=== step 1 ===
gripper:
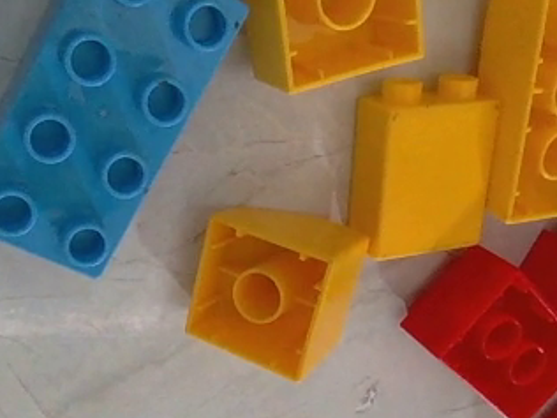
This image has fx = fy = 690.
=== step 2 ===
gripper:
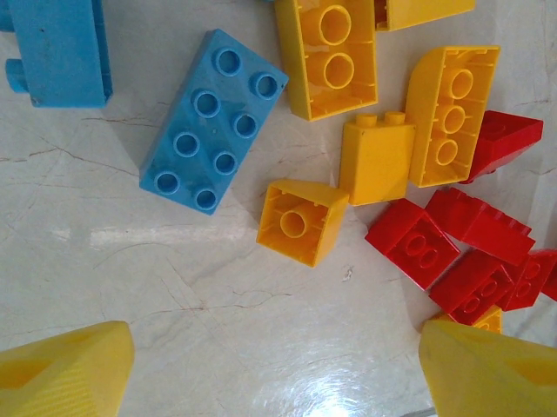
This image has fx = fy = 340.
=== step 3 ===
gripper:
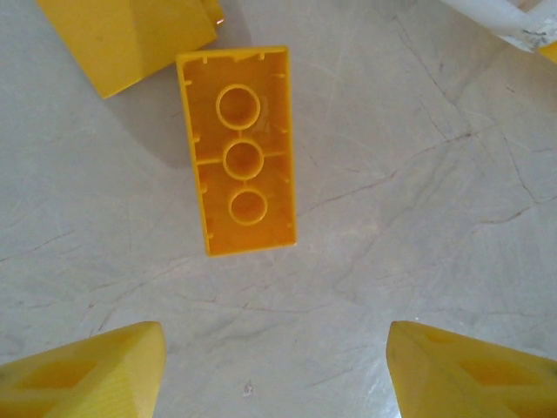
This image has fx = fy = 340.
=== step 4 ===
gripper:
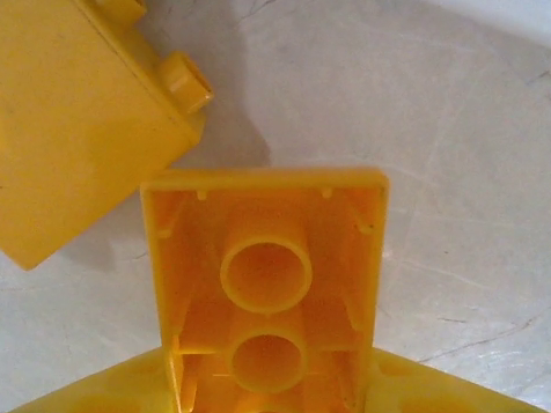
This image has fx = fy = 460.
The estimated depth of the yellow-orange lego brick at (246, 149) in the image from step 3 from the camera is 10.9 cm.
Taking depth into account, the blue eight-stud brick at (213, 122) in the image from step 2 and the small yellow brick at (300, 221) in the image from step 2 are 6.3 cm apart.
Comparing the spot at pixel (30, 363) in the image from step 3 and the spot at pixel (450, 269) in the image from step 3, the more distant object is the spot at pixel (450, 269) in the image from step 3.
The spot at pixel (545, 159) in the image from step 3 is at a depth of 15.5 cm.
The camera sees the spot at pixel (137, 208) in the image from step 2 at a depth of 14.9 cm.
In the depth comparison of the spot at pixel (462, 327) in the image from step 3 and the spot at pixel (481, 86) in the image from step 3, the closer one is the spot at pixel (481, 86) in the image from step 3.
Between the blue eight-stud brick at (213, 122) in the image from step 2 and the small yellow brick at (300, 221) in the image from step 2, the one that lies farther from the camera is the small yellow brick.
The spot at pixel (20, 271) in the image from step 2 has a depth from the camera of 14.4 cm.
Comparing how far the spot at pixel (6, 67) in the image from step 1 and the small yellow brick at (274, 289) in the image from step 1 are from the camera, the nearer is the spot at pixel (6, 67) in the image from step 1.
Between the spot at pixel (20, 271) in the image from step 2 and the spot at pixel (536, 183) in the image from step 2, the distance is 30.6 cm.
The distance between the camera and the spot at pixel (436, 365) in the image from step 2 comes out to 8.4 cm.
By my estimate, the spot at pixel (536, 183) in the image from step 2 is 23.4 cm from the camera.
